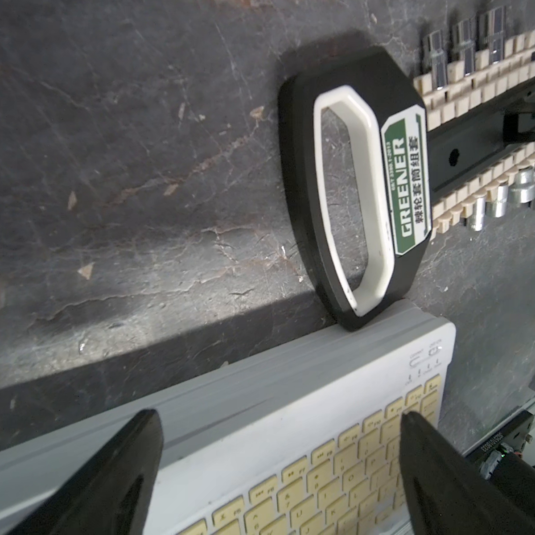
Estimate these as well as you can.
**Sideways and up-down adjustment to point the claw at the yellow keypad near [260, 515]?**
0.008 m left / 0.075 m down

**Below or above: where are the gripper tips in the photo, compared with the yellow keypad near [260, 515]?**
above

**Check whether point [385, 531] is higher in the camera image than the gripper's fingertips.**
no

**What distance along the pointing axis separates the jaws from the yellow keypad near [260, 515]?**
0.012 m

